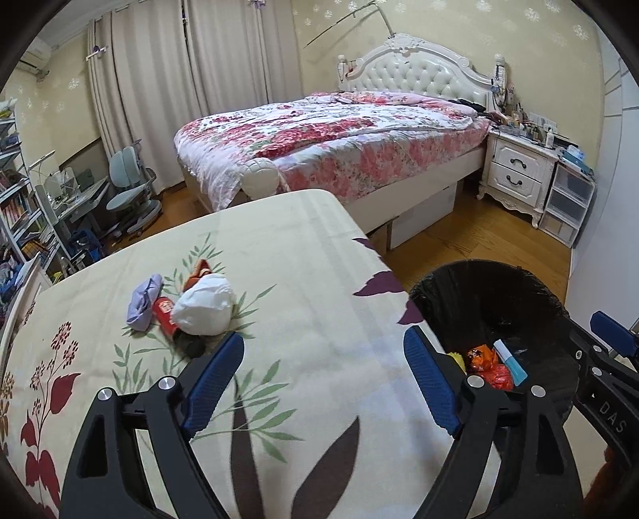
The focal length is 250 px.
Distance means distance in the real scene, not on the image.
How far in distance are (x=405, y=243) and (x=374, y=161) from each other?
0.601 meters

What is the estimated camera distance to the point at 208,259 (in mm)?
262

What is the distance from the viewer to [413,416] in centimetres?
12.7

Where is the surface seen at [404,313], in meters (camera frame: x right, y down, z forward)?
(0.067, 0.037, 0.188)

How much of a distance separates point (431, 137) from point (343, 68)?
86.81 inches

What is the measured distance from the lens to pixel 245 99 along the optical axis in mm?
2249

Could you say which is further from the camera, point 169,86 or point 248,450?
point 169,86

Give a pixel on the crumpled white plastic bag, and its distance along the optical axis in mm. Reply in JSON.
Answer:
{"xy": [204, 306], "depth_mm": 158}

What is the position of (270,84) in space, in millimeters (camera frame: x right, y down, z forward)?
(-614, -2222, 2304)

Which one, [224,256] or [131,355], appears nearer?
[131,355]

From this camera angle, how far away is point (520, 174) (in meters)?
1.127

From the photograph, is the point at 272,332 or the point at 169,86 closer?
the point at 272,332

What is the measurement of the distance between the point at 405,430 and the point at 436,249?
1.203m

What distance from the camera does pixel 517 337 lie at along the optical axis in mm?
291

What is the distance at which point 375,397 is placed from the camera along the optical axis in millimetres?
140

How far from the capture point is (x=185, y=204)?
2028 mm

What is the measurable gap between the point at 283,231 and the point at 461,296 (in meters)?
0.263

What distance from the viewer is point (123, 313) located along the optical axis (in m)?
0.211

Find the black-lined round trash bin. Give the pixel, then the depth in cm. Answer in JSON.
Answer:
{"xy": [459, 288], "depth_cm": 31.2}
